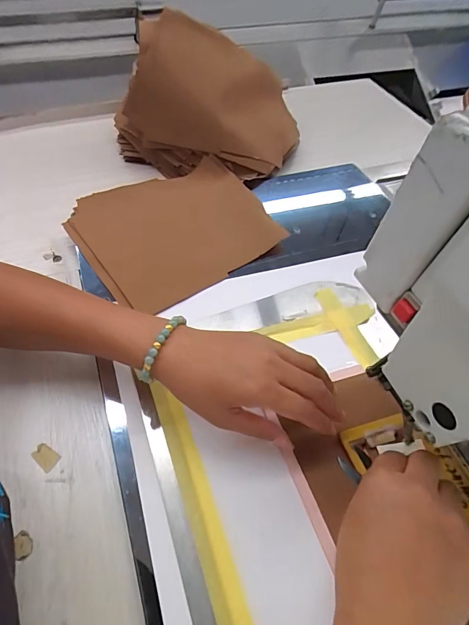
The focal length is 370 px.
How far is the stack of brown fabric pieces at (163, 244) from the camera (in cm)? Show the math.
Edge pixels: (95, 273), (252, 191)
Real size: about 23.8 cm
Size in pixels = sqrt((252 - 95)^2 + (273 - 191)^2) = 177 px
Depth = focal length * real size / size in pixels = 370 * 23.8 / 177 = 49.8 cm
